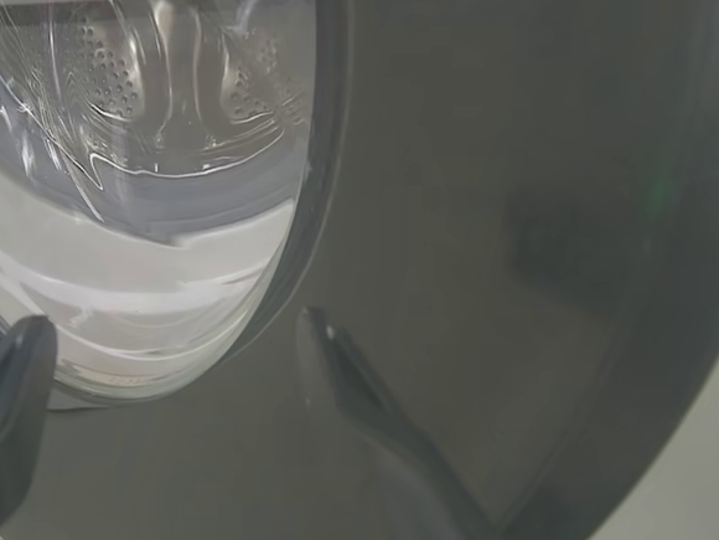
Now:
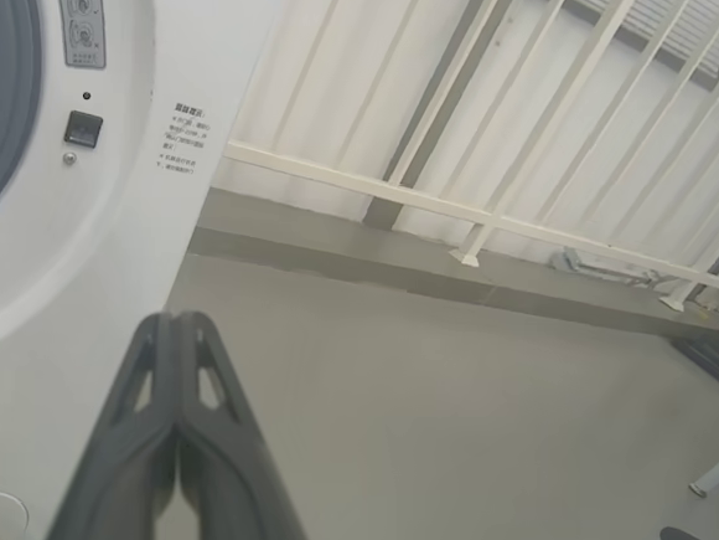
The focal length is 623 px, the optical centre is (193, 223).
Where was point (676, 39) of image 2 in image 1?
out of view
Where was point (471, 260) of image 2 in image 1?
out of view
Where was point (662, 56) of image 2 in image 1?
out of view
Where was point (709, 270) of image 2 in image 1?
out of view
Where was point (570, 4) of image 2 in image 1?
out of view
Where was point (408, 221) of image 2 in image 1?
hidden
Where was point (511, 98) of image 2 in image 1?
out of view
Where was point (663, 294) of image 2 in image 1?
out of view
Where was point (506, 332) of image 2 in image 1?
out of view
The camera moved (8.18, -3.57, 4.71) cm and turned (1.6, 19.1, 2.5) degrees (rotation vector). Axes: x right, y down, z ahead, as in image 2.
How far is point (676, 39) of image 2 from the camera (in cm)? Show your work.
In image 1: out of view, so can't triangulate
Depth ≈ 145.3 cm
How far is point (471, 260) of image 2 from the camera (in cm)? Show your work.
In image 1: out of view, so can't triangulate
Depth ≈ 158.2 cm
